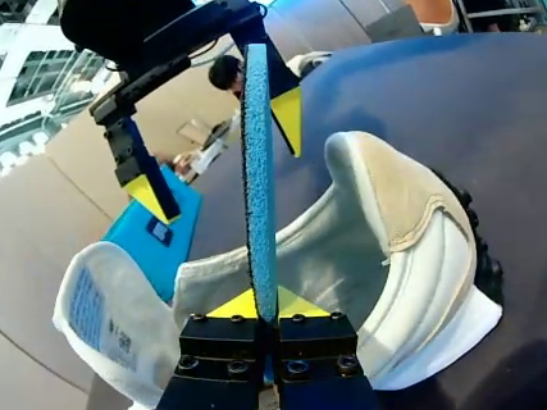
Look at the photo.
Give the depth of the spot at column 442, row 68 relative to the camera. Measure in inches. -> Around 11.5in
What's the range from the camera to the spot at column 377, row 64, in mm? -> Around 484mm
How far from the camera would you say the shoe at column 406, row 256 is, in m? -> Around 0.087m
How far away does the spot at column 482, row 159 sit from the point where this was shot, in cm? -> Around 17.0cm
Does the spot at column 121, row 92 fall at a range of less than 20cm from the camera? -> Yes
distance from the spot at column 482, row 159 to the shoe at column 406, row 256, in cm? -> Around 15.7cm
